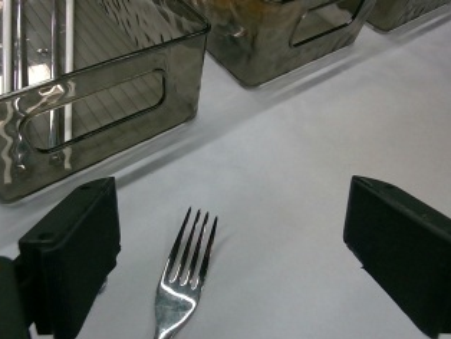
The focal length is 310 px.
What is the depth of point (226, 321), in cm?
16.6
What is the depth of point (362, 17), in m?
0.289
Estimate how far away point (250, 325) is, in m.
0.166
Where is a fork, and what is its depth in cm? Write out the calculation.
Location: (187, 277)
Opposite edges: (163, 273), (203, 284)
Size in pixels = √((203 − 163)² + (284 − 273)²) = 41 px
Real size ≈ 2.3 cm
Depth = focal length × real size / size in pixels = 310 × 2.3 / 41 = 17.4 cm
